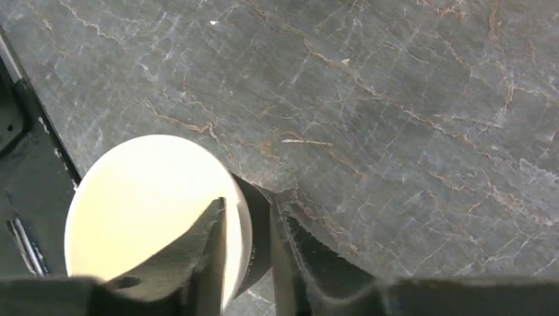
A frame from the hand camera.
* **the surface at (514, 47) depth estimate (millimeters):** 241
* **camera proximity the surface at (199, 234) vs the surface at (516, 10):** surface at (199, 234)
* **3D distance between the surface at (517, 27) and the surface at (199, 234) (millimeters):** 229
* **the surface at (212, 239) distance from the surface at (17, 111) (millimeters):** 301
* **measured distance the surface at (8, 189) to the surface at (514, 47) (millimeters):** 390
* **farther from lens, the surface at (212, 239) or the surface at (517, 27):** surface at (517, 27)
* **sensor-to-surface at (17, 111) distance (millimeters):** 328
